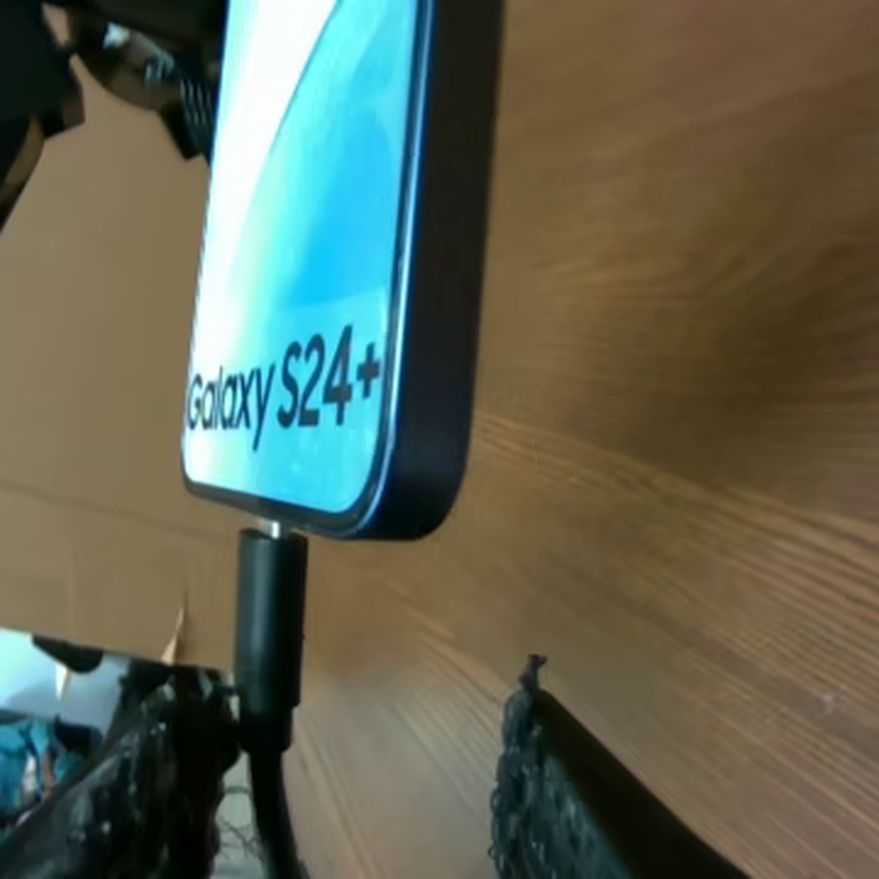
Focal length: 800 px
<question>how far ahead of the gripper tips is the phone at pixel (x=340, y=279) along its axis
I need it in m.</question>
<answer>0.008 metres</answer>
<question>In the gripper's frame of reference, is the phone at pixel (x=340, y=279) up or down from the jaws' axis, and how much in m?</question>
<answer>up: 0.052 metres</answer>
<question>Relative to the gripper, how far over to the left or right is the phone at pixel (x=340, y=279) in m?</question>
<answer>left: 0.003 metres</answer>
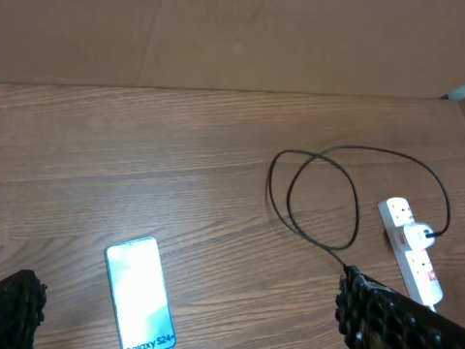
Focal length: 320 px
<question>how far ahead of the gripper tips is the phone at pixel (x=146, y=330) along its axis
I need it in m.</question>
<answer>0.228 metres</answer>
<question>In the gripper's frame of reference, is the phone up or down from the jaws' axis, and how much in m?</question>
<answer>down: 0.317 metres</answer>
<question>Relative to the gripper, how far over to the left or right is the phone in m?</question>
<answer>left: 0.066 metres</answer>
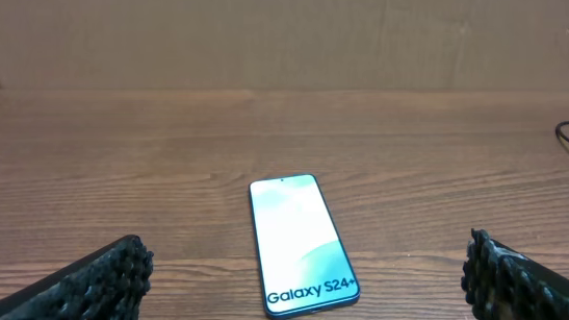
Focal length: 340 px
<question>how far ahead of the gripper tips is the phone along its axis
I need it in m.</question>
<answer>0.128 metres</answer>
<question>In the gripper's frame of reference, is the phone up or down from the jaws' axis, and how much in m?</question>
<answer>down: 0.152 metres</answer>
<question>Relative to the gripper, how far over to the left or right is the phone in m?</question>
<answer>left: 0.003 metres</answer>
